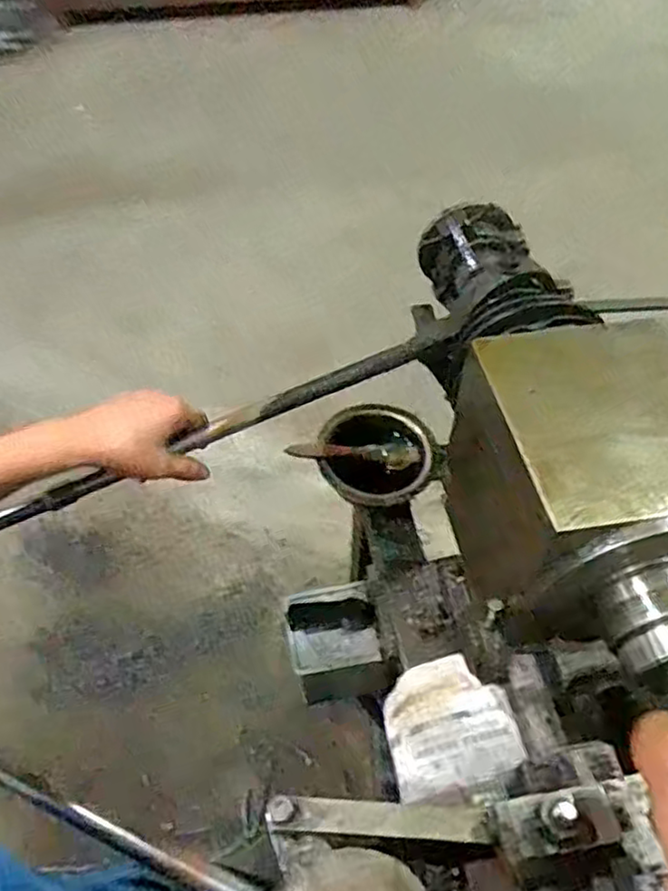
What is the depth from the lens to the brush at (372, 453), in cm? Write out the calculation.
Edge pixels: (286, 454), (420, 454)
Physical size across the line of sight ≈ 15.1 cm
Apparent size = 420 - 286 = 134 px
Focal length ≈ 670 px
Distance from the camera = focal length * physical size / apparent size = 670 * 15.1 / 134 = 75.5 cm
